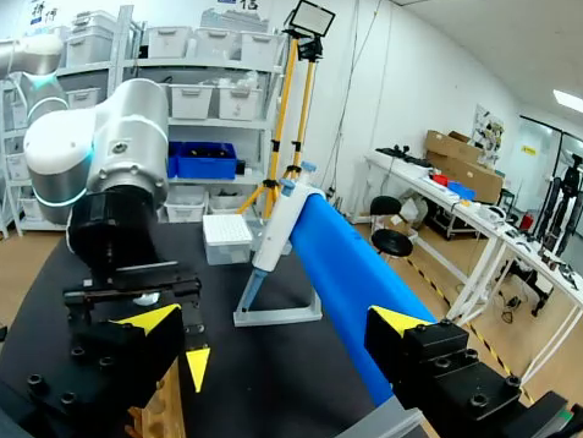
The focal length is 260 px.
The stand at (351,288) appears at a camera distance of 7.8 in.
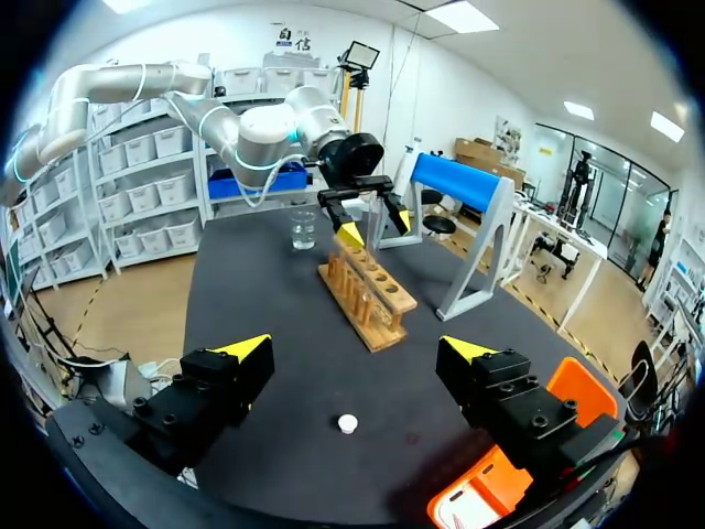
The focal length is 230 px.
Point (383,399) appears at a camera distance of 10.7 in.
